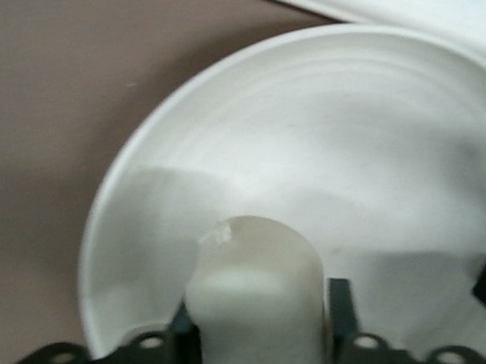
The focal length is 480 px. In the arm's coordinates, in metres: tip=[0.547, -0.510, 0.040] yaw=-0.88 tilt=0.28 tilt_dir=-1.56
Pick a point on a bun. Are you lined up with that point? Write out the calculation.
Bun: at (257, 311)
Going straight down, the gripper lands at: (270, 324)
Gap right in the image: about -0.008 m
Gap up in the image: about 0.028 m
Image right, in the arm's axes = (cos(yaw), sin(yaw)) = (cos(-0.88), sin(-0.88)) = (0.637, -0.771)
Image up, in the arm's axes = (-sin(yaw), cos(yaw)) = (0.771, 0.637)
Move = gap right * image right + gap up * image up = -0.008 * (0.637, -0.771) + 0.028 * (0.771, 0.637) = (0.016, 0.024) m
Goal = tip + move = (0.547, -0.510) + (0.016, 0.024) = (0.563, -0.486) m
Distance to move = sqrt(0.016^2 + 0.024^2) = 0.029 m
Lined up (within 0.02 m)? 0.029 >= 0.02, so no
